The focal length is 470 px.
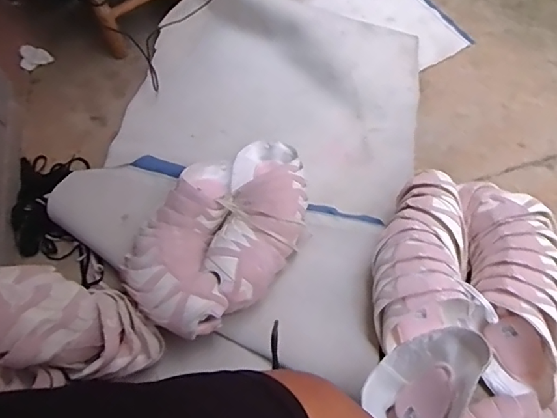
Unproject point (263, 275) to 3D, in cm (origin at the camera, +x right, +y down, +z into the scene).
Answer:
(-2.7, 12.4, 88.9)

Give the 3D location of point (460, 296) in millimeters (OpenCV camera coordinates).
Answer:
(317, 153, 827)

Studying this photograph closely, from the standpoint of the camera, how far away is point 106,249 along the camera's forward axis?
105.8cm

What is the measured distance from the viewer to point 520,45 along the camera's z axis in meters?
1.37

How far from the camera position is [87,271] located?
3.419ft

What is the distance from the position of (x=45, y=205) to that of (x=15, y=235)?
95mm

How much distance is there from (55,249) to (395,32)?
105.5cm

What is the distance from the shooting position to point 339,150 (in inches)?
47.19

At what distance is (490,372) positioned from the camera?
0.87 metres

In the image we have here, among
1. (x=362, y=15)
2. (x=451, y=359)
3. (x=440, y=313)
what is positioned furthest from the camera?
(x=362, y=15)

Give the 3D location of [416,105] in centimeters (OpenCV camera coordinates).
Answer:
(35.0, -26.1, 120.2)

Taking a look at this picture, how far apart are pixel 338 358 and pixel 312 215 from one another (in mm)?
314

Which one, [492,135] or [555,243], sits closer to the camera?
[555,243]

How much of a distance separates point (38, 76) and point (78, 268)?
27.67 inches

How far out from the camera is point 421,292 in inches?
31.68

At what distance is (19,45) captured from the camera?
146.8 cm

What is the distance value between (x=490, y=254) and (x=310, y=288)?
0.35m

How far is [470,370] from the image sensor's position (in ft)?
2.07

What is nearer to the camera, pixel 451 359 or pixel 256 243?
pixel 451 359

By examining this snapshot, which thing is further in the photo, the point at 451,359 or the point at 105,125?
the point at 105,125

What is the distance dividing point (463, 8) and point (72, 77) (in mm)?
1225

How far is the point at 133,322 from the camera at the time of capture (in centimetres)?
82.9

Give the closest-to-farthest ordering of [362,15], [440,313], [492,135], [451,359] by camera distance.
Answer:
[451,359] → [440,313] → [492,135] → [362,15]
